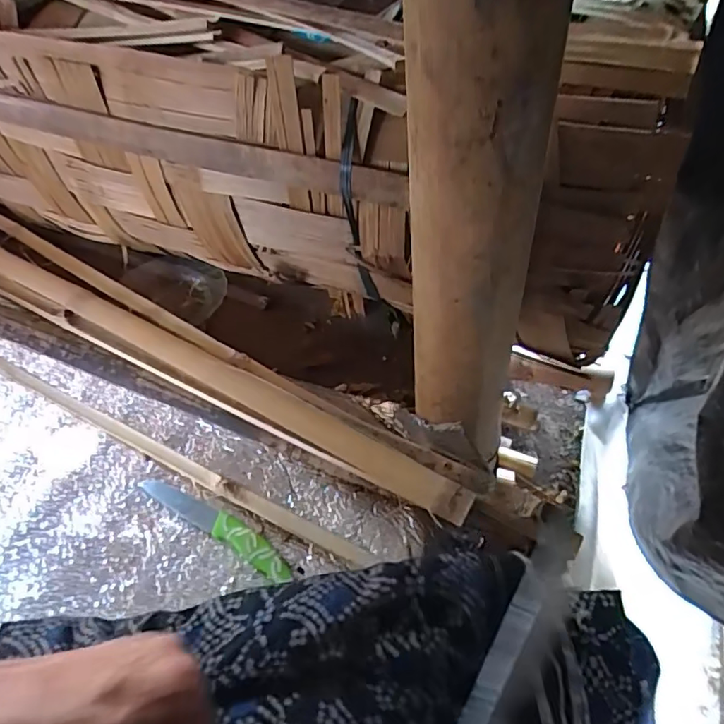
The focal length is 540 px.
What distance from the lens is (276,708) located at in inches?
10.65

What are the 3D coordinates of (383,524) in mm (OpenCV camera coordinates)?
(18, 138, 459)

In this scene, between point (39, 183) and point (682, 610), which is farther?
point (682, 610)

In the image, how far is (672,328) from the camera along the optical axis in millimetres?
918

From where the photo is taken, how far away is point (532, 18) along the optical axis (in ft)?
0.77

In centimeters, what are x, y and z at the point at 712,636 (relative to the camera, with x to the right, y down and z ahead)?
(58.8, 46.0, 90.6)

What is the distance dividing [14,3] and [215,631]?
2.173 feet

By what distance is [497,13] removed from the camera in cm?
23.0

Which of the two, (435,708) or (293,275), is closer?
(435,708)

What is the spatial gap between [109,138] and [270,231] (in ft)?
0.53

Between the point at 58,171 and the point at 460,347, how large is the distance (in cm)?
48.1

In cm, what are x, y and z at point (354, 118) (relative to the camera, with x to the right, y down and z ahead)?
(-0.6, -18.4, 40.7)

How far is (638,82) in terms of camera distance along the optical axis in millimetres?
370

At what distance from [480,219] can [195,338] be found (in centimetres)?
39.2

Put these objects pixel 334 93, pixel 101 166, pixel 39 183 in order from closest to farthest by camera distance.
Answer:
pixel 334 93, pixel 101 166, pixel 39 183

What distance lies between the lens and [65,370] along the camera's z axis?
1.937 feet

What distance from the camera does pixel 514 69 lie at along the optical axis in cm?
25.0

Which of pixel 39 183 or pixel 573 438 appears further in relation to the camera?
pixel 573 438

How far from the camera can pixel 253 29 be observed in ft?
1.48

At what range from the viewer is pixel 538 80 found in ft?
0.85

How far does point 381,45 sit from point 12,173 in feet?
1.60

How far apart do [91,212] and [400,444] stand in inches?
17.55

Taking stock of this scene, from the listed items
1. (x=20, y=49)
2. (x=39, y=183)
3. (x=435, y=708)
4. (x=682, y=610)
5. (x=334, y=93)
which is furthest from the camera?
(x=682, y=610)
